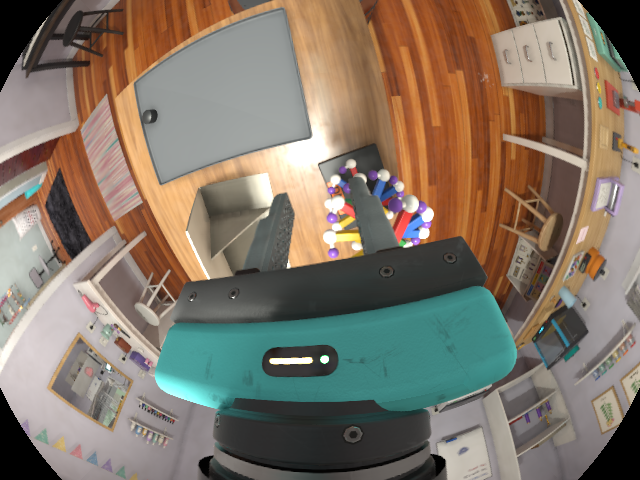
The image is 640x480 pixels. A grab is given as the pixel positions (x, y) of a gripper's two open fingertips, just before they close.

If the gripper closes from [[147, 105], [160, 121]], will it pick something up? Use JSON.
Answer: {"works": true}

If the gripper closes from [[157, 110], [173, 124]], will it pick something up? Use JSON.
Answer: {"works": false, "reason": "misses"}

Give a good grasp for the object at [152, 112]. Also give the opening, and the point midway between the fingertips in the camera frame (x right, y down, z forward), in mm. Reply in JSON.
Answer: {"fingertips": [[151, 126], [152, 105]], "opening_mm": 58, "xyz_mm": [-424, -313, 351]}

